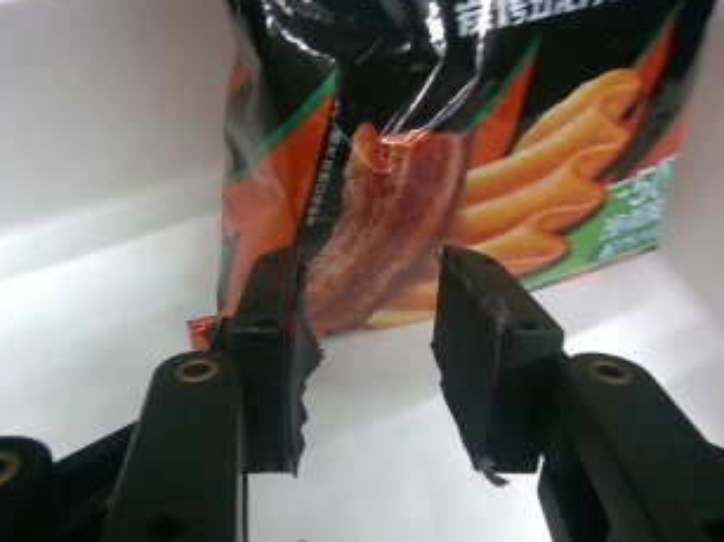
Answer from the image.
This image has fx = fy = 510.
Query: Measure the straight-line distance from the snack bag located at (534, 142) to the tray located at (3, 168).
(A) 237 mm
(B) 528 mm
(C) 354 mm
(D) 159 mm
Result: (D) 159 mm
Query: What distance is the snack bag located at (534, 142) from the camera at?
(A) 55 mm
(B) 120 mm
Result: (B) 120 mm
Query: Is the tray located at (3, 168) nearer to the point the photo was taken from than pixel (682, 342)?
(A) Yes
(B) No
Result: (A) Yes
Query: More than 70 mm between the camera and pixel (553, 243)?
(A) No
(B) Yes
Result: (B) Yes
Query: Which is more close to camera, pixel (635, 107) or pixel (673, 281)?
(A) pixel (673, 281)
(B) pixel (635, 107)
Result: (B) pixel (635, 107)
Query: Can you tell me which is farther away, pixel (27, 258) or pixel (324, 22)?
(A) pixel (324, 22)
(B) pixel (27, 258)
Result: (B) pixel (27, 258)
